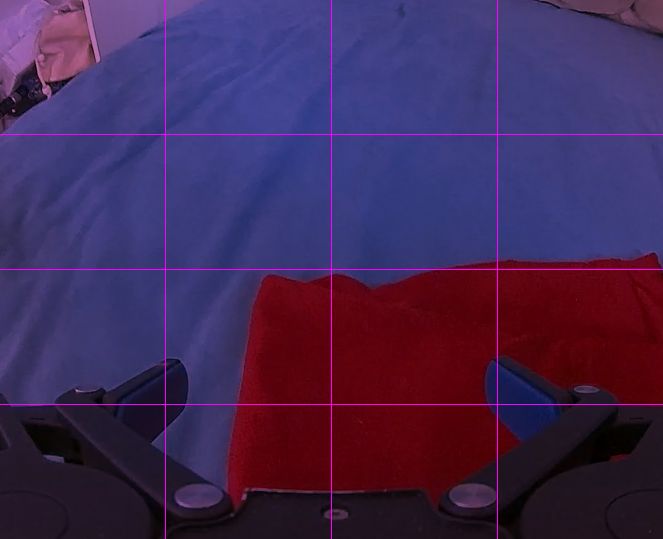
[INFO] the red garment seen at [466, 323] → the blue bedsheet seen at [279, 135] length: 9.6 in
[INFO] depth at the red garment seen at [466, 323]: 10.3 in
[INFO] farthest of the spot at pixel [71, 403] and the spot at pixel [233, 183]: The spot at pixel [233, 183]
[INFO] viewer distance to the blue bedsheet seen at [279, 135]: 15.9 in
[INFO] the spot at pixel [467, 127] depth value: 16.9 in
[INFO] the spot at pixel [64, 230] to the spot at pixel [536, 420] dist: 13.5 in
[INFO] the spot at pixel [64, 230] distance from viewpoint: 12.5 in
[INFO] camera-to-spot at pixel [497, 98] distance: 18.9 in
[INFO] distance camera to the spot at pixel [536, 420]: 4.0 in
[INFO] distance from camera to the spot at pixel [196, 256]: 12.1 in
